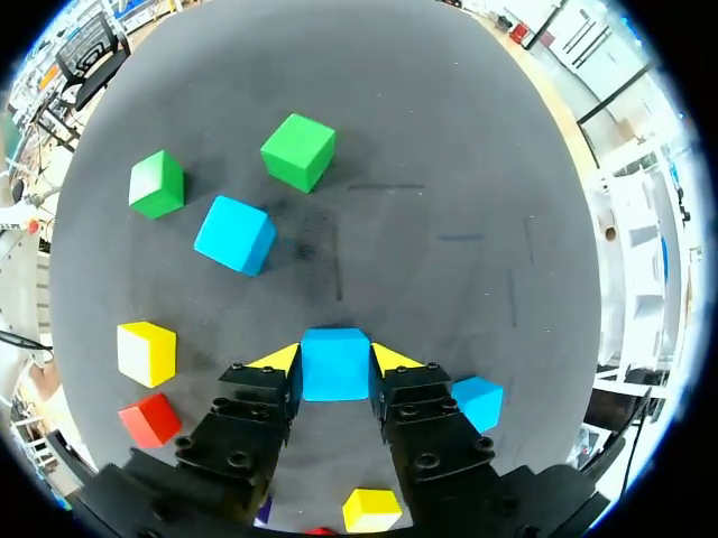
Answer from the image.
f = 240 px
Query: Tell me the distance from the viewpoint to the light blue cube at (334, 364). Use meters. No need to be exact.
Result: Around 0.09 meters.
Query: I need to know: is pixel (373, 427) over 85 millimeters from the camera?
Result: Yes
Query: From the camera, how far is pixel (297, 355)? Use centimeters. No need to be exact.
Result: Estimated at 9 centimeters.
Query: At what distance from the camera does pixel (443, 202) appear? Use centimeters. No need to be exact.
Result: The depth is 15 centimeters.
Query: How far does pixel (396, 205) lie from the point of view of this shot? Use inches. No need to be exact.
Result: Estimated at 6 inches.
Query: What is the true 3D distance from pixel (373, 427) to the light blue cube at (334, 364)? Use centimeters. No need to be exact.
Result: About 7 centimeters apart.
